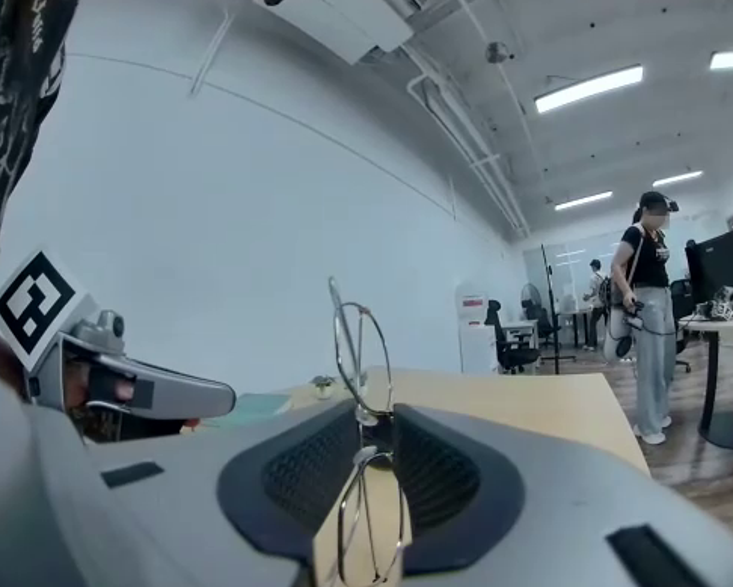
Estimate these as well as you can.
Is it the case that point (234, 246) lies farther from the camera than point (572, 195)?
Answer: nope
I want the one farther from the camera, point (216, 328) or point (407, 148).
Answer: Point (407, 148), by depth.
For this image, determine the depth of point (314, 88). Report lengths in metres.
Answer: The depth is 1.26 m.
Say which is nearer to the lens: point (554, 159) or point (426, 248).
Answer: Point (426, 248), it seems.
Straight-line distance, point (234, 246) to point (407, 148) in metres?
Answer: Somewhere around 2.02 m.
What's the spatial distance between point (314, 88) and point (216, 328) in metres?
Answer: About 1.68 m, straight-line.
